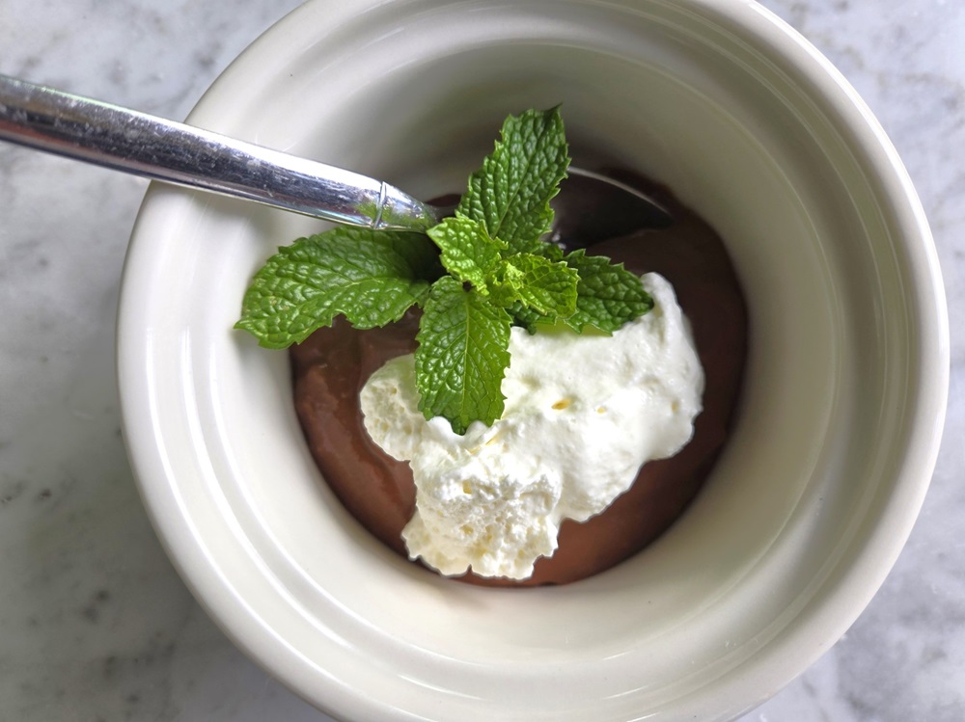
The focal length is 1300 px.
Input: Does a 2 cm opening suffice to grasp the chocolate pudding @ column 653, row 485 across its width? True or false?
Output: False.
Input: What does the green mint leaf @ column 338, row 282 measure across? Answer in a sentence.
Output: To fit around the green mint leaf @ column 338, row 282, the fingers should spread 1.1 cm.
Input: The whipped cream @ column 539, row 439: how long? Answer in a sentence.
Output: The estimate for the length of the whipped cream @ column 539, row 439 is 3.9 cm.
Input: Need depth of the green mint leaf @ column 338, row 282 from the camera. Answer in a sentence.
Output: The scene depth at the green mint leaf @ column 338, row 282 is 14.8 cm.
